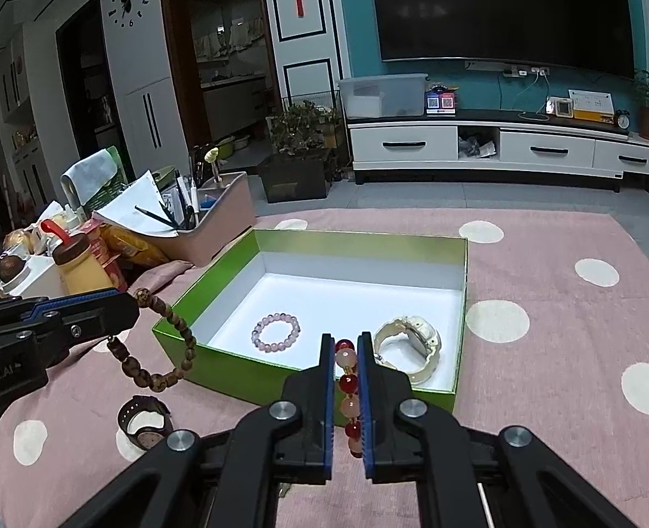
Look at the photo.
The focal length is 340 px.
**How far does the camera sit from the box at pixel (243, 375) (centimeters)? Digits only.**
26.6

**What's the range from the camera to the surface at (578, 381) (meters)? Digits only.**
0.236

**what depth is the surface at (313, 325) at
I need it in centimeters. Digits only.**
37.5

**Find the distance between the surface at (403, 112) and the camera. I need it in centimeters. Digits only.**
167.8

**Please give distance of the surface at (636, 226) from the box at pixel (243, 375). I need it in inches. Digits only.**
72.3

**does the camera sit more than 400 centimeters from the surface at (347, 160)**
no

